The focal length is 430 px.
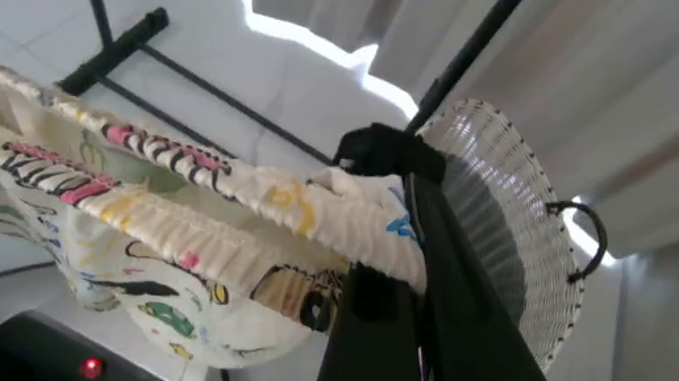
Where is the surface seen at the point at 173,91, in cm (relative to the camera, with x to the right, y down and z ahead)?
(-42.6, -25.5, 112.9)

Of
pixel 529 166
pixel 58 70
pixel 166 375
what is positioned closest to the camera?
pixel 166 375

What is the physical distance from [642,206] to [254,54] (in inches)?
45.11

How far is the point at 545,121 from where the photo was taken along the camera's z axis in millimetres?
1018

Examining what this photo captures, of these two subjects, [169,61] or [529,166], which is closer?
[529,166]

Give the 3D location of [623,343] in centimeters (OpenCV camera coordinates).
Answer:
(83.2, 45.0, 117.6)

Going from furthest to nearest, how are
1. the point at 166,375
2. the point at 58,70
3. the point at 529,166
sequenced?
1. the point at 58,70
2. the point at 529,166
3. the point at 166,375

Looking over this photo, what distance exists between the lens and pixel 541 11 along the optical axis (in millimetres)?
847

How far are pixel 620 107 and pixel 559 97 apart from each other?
12.7 cm

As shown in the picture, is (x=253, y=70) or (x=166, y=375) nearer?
(x=166, y=375)

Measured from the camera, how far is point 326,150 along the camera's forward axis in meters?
1.182

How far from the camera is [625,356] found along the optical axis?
1148 mm

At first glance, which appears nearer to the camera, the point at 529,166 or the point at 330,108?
the point at 529,166

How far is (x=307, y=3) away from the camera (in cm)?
115.0

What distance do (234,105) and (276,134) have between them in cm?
13.3

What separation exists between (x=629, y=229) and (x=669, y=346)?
32.4 cm

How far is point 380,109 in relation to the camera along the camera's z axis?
1.274 m

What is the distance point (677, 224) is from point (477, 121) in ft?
2.343

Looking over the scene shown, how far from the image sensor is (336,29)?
46.15 inches

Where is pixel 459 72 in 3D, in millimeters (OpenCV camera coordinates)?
(184, -180, 644)

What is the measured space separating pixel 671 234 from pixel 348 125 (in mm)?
954

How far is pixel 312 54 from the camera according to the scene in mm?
1270

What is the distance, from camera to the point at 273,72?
4.040 ft
